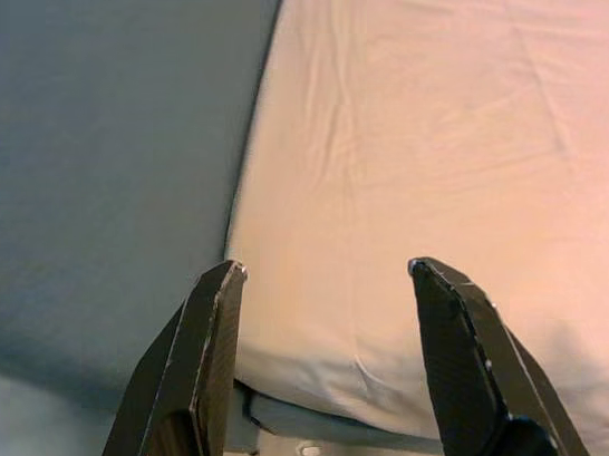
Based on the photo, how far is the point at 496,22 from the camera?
26.00 inches

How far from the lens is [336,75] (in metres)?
0.66

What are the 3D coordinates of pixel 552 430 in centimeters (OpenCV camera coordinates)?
(3.6, 2.9, 6.5)

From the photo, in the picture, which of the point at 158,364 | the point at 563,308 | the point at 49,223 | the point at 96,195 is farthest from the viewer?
the point at 563,308

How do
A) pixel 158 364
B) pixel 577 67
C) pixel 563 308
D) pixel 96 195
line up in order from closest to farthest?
pixel 158 364
pixel 96 195
pixel 563 308
pixel 577 67

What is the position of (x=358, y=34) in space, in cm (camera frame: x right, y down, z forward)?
(8.4, -30.4, 71.2)

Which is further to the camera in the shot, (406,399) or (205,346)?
(406,399)

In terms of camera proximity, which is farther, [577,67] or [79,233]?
[577,67]

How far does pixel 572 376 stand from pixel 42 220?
435 millimetres

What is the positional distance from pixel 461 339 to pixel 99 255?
1.059ft

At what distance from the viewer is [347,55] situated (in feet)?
2.25

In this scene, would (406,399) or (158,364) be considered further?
(406,399)

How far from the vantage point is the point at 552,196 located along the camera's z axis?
480 mm

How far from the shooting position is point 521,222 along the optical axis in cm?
47.2

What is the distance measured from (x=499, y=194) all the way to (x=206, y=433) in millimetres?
483

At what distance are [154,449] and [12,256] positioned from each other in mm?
260

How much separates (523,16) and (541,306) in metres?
0.46

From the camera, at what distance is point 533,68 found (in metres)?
0.59

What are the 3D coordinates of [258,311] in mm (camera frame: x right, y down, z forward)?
(-49, 88, 477)

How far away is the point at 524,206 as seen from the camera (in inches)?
18.91

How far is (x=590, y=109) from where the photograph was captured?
1.746 feet

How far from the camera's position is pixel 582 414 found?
1.280 ft
